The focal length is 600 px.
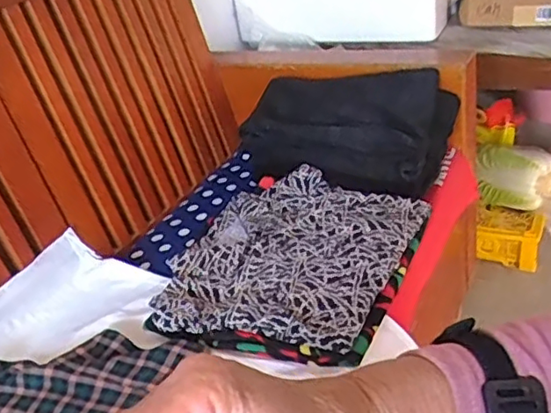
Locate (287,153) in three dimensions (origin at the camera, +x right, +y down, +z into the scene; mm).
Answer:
(21, -92, 1038)

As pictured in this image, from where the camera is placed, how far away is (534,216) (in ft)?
4.47

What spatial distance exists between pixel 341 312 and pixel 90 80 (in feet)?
1.92

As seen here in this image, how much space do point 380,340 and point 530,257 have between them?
0.78 m

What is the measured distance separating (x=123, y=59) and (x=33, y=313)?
45.6 centimetres

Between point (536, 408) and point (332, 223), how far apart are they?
60.2 centimetres

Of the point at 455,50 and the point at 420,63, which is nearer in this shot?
the point at 420,63

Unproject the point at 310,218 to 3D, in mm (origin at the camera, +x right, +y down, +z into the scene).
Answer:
(54, 18, 929)

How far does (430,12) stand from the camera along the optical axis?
4.704 feet

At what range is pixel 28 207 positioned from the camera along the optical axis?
0.90 metres

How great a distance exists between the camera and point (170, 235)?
1.04 m

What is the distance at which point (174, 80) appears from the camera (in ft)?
3.80

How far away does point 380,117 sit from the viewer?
101.0 cm

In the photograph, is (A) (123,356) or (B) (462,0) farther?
(B) (462,0)

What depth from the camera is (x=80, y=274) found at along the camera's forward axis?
941 mm

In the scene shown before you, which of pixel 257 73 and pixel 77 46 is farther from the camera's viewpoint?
pixel 257 73

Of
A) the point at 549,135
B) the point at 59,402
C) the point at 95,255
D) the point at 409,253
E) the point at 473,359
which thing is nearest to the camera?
the point at 473,359

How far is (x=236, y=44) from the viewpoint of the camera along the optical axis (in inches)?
62.19

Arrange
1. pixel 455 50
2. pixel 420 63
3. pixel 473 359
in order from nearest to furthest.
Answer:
pixel 473 359
pixel 420 63
pixel 455 50

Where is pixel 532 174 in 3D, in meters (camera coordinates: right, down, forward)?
(0.583, -0.073, 1.333)

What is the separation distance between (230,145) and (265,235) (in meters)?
0.41

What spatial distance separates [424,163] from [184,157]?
47.1 cm

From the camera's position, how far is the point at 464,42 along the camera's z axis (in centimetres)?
133.0
